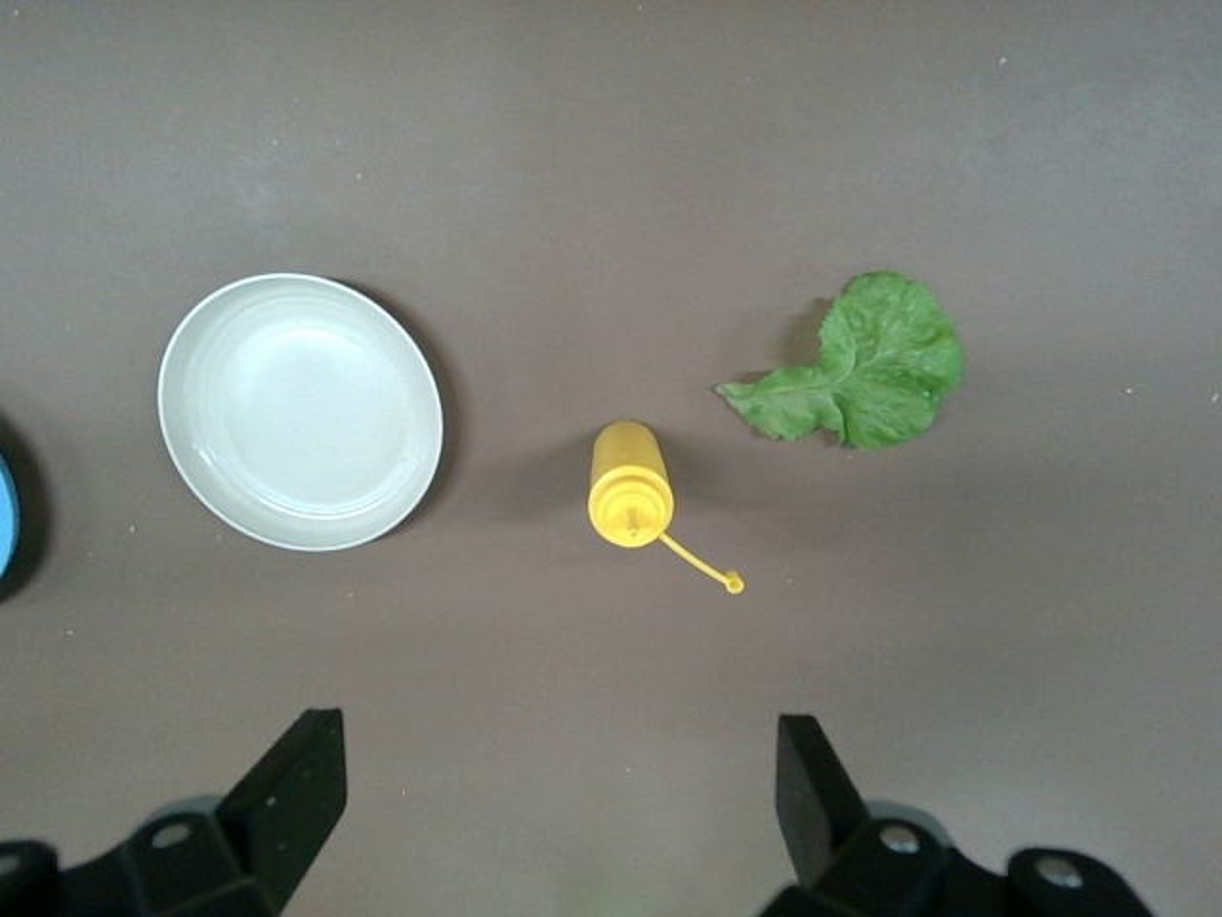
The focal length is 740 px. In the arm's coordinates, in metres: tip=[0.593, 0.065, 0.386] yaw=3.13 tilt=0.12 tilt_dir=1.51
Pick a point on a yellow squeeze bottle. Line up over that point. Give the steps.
Yellow squeeze bottle: pixel (631, 486)
Where the gripper would land: (598, 420)
Gap right in the picture ≈ 0.020 m
Gap up in the picture ≈ -0.010 m
Picture right, in the arm's axes = (cos(yaw), sin(yaw)) = (cos(3.13), sin(3.13)) = (-1.000, 0.012)
Picture up, in the arm's axes = (-sin(yaw), cos(yaw)) = (-0.012, -1.000)
Move = gap right × picture right + gap up × picture up = 0.020 × (-1.000, 0.012) + (-0.010) × (-0.012, -1.000) = (-0.020, 0.010) m
Goal = tip + move = (0.593, 0.065) + (-0.020, 0.010) = (0.573, 0.075) m
Length of the move = √((-0.020)² + 0.010²) = 0.022 m
Lined up before the move (within 0.02 m)? 0.022 ≥ 0.02, so no
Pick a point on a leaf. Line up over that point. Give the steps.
Leaf: pixel (881, 381)
Where the gripper would land: (598, 420)
Gap right in the picture ≈ 0.200 m
Gap up in the picture ≈ 0.028 m
Picture right, in the arm's axes = (cos(yaw), sin(yaw)) = (cos(3.13), sin(3.13)) = (-1.000, 0.012)
Picture up, in the arm's axes = (-sin(yaw), cos(yaw)) = (-0.012, -1.000)
Move = gap right × picture right + gap up × picture up = 0.200 × (-1.000, 0.012) + 0.028 × (-0.012, -1.000) = (-0.200, -0.026) m
Goal = tip + move = (0.593, 0.065) + (-0.200, -0.026) = (0.393, 0.039) m
Length of the move = √((-0.200)² + (-0.026)²) = 0.202 m
Lined up before the move (within 0.02 m)? 0.202 ≥ 0.02, so no
